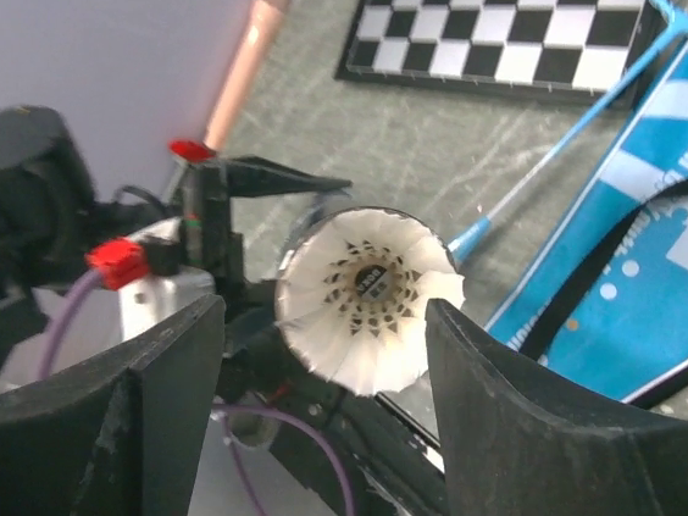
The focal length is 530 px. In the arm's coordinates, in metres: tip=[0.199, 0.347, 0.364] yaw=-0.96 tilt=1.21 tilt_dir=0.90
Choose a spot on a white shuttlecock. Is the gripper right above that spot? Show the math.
White shuttlecock: at (366, 267)
Where the gripper would land: (593, 349)
Offset right in the picture: about -0.021 m
Offset up in the picture: about 0.022 m
Picture right, in the arm's axes = (cos(yaw), sin(yaw)) = (cos(-0.96), sin(-0.96)) = (0.574, -0.819)
Picture up, in the arm's axes = (-sin(yaw), cos(yaw)) = (0.819, 0.574)
Move = offset right * picture right + offset up * picture up = -0.021 * (0.574, -0.819) + 0.022 * (0.819, 0.574) = (0.006, 0.030) m
Target = tip + move = (0.199, 0.347) + (0.006, 0.030) = (0.205, 0.377) m
Distance to move = sqrt(0.006^2 + 0.030^2) = 0.031 m
Lined up (within 0.02 m)? 0.031 >= 0.02, so no
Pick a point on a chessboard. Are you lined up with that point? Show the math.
Chessboard: at (528, 23)
Where the gripper would land: (593, 349)
Offset right in the picture: about -0.021 m
Offset up in the picture: about 0.291 m
Picture right, in the arm's axes = (cos(yaw), sin(yaw)) = (cos(-0.96), sin(-0.96)) = (0.574, -0.819)
Picture up, in the arm's axes = (-sin(yaw), cos(yaw)) = (0.819, 0.574)
Move = offset right * picture right + offset up * picture up = -0.021 * (0.574, -0.819) + 0.291 * (0.819, 0.574) = (0.226, 0.184) m
Target = tip + move = (0.199, 0.347) + (0.226, 0.184) = (0.425, 0.531) m
Distance to move = sqrt(0.226^2 + 0.184^2) = 0.291 m
Lined up (within 0.02 m)? 0.291 >= 0.02, so no
